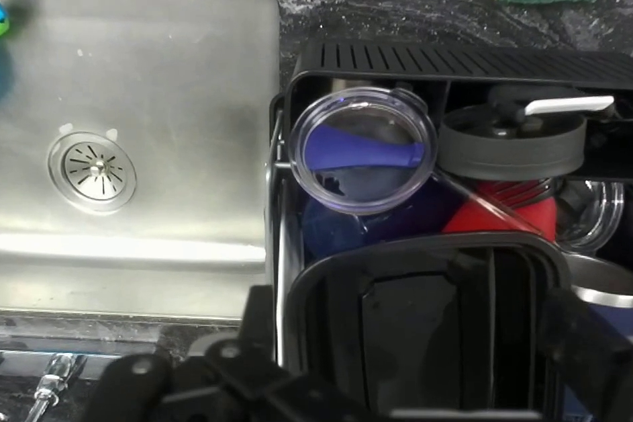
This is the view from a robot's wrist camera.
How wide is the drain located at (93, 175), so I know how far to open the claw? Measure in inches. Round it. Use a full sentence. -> To grasp the drain located at (93, 175), the gripper must open about 4 in.
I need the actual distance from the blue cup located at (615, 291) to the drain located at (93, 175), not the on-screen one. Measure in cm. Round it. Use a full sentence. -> As the crow flies, the blue cup located at (615, 291) to the drain located at (93, 175) is 62 cm.
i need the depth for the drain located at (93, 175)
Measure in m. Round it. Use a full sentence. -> From the viewpoint of this photo, the drain located at (93, 175) is 0.67 m away.
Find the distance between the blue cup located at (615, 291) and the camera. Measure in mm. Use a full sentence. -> The distance from the camera to the blue cup located at (615, 291) is 323 mm.
